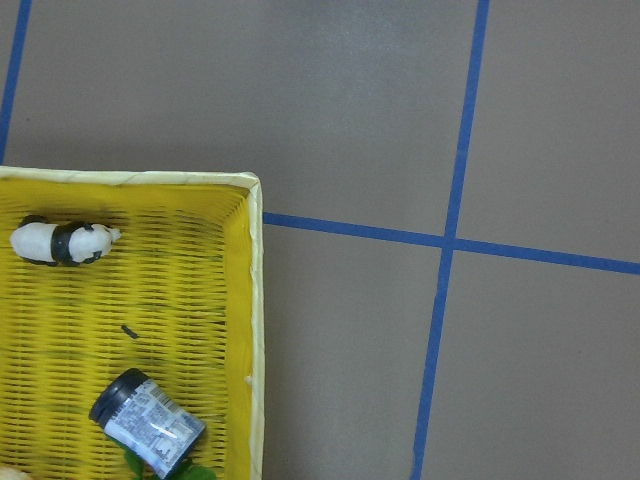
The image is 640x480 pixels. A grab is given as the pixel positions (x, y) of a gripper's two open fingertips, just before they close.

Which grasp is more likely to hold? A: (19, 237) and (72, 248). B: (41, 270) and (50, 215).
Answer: B

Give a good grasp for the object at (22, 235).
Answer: [[74, 278], [75, 211]]

